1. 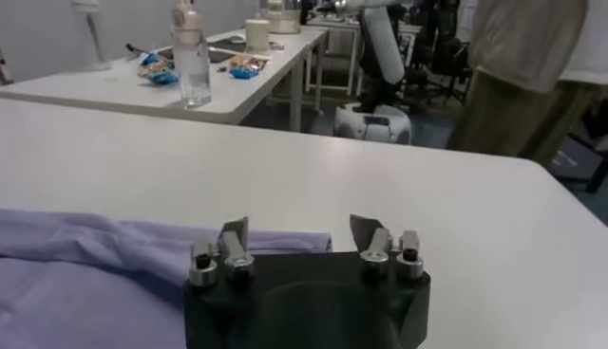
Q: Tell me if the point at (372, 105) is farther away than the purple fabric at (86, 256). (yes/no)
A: yes
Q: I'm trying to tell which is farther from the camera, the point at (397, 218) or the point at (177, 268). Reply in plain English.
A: Looks like the point at (397, 218).
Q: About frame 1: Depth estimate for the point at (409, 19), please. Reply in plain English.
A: About 393.0 cm from the camera.
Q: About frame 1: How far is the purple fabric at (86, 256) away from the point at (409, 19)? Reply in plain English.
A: It's about 443.4 cm.
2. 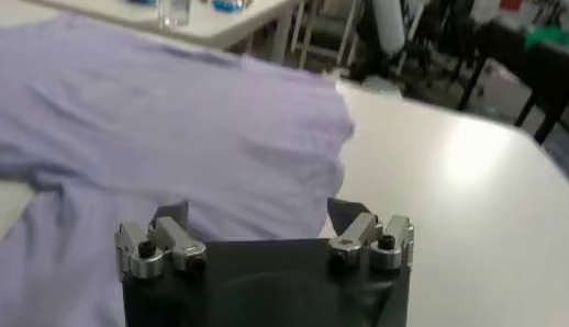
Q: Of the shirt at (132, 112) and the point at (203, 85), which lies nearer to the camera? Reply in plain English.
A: The shirt at (132, 112).
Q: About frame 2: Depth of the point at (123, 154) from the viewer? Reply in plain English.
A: It's about 28.8 cm away.
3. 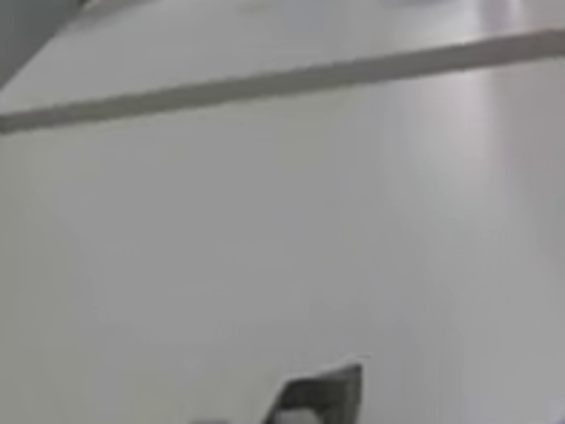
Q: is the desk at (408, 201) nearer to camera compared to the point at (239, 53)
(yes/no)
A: yes
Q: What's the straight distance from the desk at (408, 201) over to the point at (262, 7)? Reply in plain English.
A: Around 39.8 cm.
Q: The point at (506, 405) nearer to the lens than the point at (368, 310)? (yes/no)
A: yes
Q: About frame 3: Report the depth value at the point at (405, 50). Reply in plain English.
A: Approximately 62.9 cm.
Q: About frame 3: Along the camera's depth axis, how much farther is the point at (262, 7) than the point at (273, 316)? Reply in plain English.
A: It's 41.4 cm deeper.
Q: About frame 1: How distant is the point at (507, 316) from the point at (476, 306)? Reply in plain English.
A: It comes to 2.6 cm.
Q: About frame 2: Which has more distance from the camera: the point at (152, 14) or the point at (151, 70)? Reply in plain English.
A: Probably the point at (152, 14).
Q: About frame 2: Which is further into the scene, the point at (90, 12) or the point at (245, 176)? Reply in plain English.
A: The point at (90, 12), by depth.
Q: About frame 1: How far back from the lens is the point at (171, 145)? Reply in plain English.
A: I'd estimate 53.3 cm.
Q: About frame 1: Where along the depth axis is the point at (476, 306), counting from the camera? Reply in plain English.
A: It's about 28.6 cm away.
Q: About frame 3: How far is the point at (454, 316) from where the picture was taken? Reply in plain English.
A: Roughly 35.2 cm from the viewpoint.
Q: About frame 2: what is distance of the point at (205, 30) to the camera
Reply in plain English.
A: Roughly 56.7 cm from the viewpoint.
